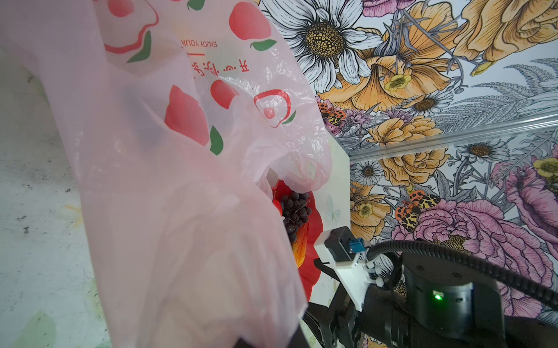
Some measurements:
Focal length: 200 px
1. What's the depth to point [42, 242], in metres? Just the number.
0.185
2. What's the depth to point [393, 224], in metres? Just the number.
0.765
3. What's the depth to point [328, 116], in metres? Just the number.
0.742
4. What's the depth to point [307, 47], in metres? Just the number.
0.515
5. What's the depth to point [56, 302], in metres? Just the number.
0.186
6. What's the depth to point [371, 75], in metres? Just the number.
0.562
